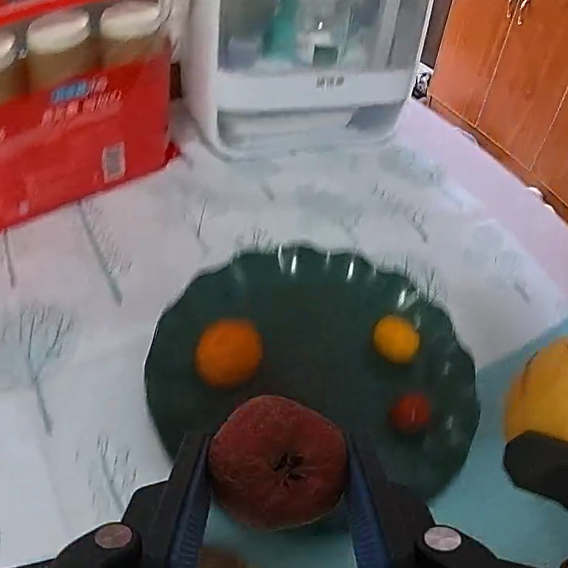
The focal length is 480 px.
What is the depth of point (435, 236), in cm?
47.4
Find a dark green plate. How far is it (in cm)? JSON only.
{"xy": [329, 289], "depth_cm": 40.0}
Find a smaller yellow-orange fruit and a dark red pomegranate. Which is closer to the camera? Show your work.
Smaller yellow-orange fruit: pixel (398, 337), depth ≈ 35.4 cm
Dark red pomegranate: pixel (277, 468), depth ≈ 10.3 cm
Comparison: 10.3 < 35.4
Closer: dark red pomegranate
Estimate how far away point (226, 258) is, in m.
0.430
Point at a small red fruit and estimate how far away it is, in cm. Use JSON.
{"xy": [409, 413], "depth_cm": 32.3}
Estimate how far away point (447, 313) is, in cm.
37.5
